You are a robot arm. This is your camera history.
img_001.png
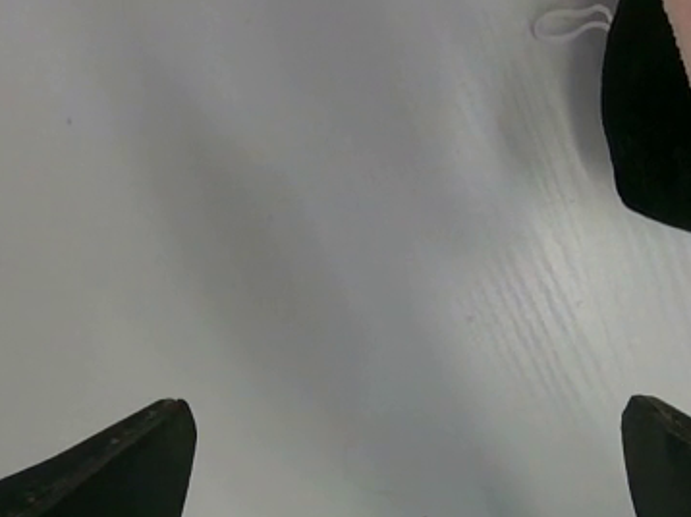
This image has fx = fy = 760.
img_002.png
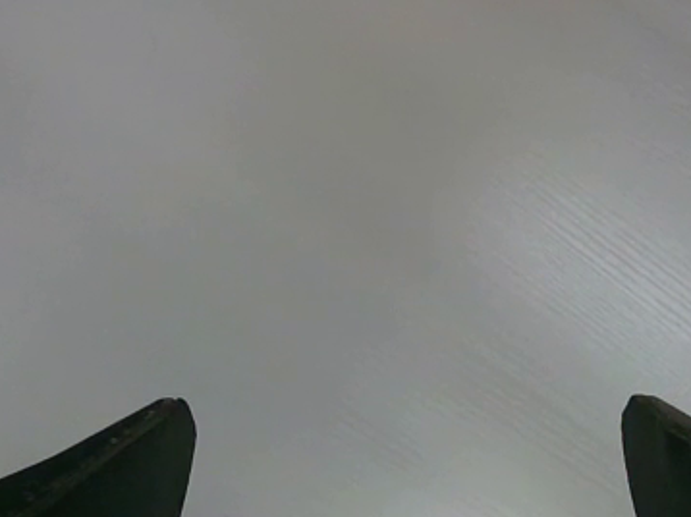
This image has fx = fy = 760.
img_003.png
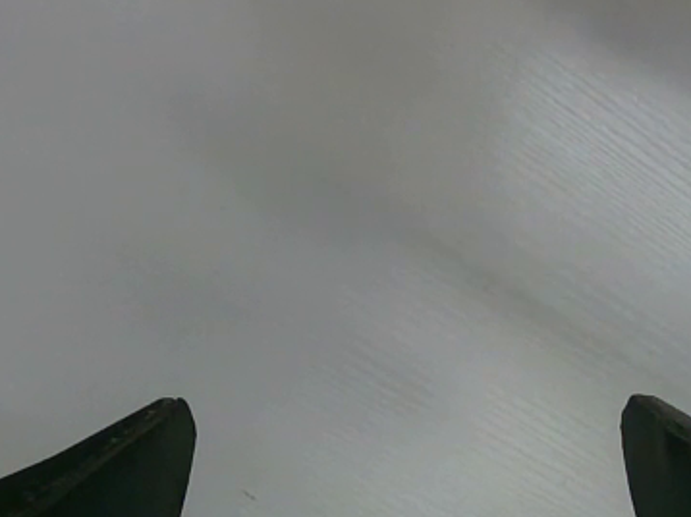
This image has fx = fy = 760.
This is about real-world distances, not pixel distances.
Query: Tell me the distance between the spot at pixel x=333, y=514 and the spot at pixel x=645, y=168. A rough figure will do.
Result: 0.21 metres.
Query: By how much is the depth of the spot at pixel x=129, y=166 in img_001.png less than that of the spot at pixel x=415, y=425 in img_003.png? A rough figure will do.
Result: 0.06 metres.
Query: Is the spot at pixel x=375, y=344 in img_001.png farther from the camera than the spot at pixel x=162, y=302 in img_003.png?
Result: No.
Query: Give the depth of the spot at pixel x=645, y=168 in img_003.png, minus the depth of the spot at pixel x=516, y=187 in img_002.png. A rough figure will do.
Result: -0.07 metres.
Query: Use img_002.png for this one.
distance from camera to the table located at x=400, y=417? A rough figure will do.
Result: 0.38 metres.
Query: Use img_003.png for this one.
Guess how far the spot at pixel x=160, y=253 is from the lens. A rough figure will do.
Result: 0.34 metres.
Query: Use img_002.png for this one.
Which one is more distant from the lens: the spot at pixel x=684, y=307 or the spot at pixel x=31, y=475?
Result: The spot at pixel x=684, y=307.
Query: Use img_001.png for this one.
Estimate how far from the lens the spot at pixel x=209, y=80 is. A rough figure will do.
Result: 0.27 metres.
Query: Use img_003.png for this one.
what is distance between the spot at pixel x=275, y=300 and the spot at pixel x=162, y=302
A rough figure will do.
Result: 0.05 metres.
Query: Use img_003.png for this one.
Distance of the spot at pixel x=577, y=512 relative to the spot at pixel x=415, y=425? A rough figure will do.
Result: 0.09 metres.
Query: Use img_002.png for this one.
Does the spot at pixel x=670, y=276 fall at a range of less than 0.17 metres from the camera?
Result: No.
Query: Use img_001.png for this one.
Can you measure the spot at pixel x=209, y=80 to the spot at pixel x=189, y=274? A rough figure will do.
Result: 0.07 metres.
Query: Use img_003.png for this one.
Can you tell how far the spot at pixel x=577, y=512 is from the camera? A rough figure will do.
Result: 0.33 metres.
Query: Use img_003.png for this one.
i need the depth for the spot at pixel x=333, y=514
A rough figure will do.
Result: 0.33 metres.
